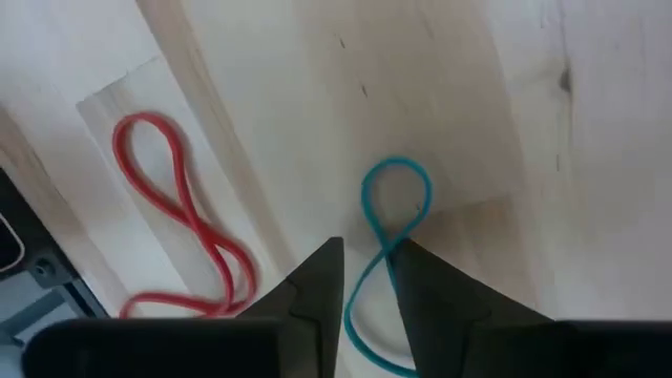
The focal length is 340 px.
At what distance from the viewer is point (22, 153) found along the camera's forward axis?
11.5 cm

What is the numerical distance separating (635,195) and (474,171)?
0.036 meters

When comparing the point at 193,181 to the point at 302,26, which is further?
the point at 193,181

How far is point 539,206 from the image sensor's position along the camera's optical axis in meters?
0.083

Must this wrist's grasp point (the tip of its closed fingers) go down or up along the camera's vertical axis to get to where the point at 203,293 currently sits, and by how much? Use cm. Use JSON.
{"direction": "down", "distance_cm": 1.8}

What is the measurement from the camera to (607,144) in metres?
0.074

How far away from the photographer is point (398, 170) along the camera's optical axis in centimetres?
8.7

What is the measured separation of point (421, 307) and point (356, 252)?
2.6 cm

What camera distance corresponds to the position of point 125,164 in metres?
0.105

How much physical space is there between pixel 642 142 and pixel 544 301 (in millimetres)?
46

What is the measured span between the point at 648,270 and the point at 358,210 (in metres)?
0.073

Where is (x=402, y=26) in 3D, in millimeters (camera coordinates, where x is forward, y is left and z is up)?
(74, -14, 36)

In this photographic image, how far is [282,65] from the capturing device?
0.083 metres

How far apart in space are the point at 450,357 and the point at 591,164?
0.053 meters

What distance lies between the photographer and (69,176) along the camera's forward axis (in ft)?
0.374

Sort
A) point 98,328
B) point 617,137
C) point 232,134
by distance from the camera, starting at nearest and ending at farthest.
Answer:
point 98,328 < point 617,137 < point 232,134

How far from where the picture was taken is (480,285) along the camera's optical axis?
7.2cm

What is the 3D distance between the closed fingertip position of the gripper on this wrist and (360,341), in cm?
3.2

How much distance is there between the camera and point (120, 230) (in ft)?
0.389

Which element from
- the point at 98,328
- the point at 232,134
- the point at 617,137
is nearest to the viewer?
the point at 98,328

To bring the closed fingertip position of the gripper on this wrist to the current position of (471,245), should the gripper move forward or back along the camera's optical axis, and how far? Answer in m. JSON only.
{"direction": "back", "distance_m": 0.019}

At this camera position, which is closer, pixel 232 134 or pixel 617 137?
pixel 617 137

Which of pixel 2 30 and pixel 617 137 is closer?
pixel 617 137

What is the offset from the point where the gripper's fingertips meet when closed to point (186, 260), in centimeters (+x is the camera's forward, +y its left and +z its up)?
(0.8, 6.3, -0.6)

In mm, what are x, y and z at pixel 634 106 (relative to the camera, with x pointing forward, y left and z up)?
(70, -62, 17)

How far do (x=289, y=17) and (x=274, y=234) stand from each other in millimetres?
60

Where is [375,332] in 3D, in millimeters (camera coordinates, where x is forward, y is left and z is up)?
(110, -12, -46)
